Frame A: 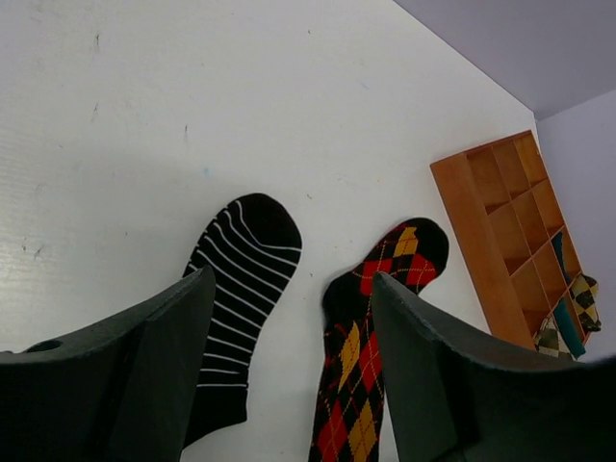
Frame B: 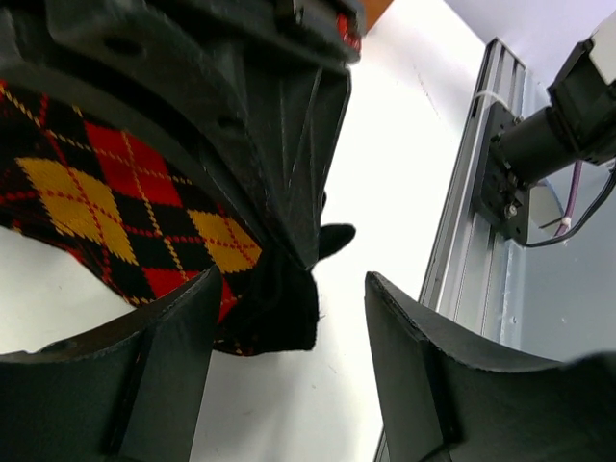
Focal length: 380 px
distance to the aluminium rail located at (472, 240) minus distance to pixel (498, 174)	-5.2 cm
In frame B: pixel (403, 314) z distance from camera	9.7 cm
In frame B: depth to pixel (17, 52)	8.0 cm
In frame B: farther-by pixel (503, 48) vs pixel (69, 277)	42.2 cm
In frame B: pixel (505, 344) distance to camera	29.2 cm
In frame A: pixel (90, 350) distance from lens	6.9 cm
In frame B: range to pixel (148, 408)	8.4 cm
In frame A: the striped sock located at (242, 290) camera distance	29.3 cm
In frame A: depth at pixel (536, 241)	58.1 cm
